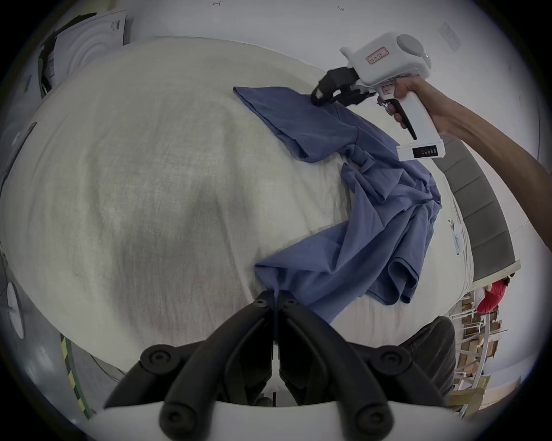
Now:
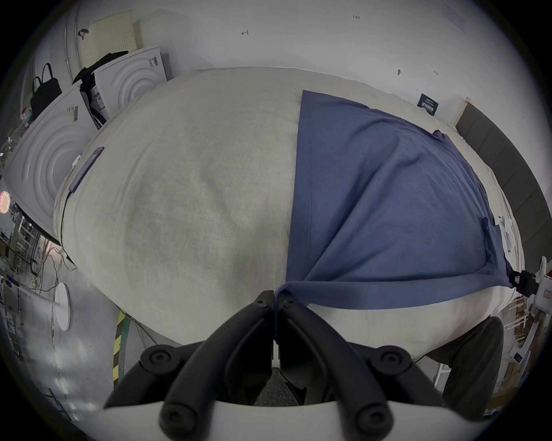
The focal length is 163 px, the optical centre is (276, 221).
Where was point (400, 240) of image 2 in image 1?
[326, 243]
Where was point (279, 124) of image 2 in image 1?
[194, 87]
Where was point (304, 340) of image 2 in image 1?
on the gripper
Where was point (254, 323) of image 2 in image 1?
on the gripper
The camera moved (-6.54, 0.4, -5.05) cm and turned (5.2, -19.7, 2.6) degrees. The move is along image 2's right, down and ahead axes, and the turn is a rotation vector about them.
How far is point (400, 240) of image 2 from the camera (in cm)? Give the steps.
In image 1: (326, 243)
Lens distortion: too large to triangulate
Depth by eye ≈ 16.6 cm
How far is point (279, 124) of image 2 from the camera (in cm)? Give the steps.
In image 1: (194, 87)
Lens distortion: too large to triangulate
Depth by eye ≈ 26.0 cm
